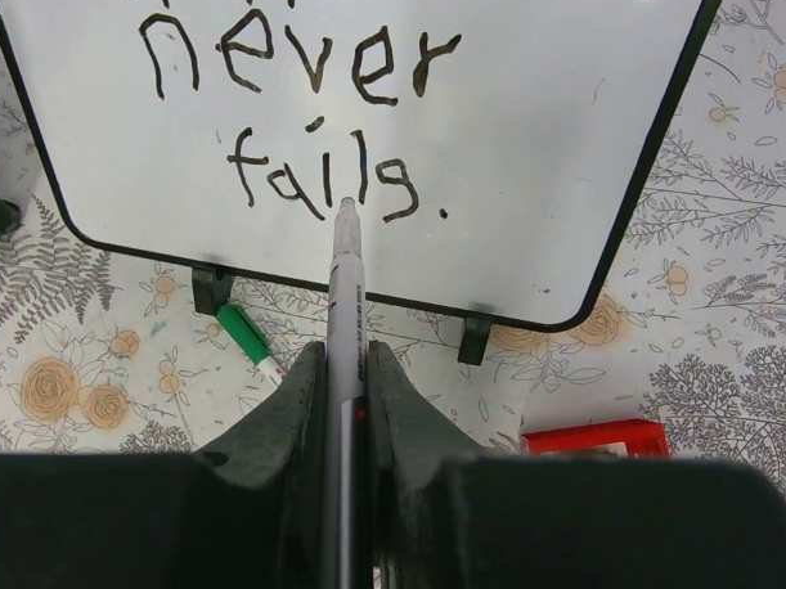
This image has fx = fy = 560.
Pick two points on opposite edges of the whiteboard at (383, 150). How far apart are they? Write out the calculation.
Physical size ~ 29.9 cm
Opposite edges: (40, 150), (655, 150)
Size in pixels = 655 - 40 = 615 px
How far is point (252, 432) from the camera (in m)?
0.085
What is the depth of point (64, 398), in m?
0.344
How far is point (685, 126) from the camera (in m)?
0.318
